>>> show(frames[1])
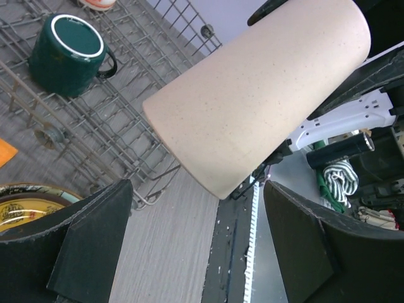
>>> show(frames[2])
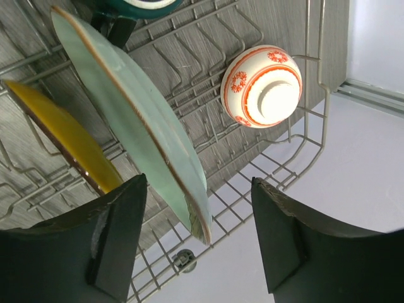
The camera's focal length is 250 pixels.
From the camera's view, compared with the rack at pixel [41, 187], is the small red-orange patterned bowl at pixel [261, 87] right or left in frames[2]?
Right

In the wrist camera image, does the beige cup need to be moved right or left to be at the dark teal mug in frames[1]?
Left

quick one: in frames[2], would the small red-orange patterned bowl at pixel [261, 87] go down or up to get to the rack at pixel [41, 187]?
Down

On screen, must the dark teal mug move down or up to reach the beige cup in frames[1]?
Down

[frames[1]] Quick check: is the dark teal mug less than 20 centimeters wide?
Yes

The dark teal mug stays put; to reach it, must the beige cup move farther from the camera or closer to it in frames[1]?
Farther

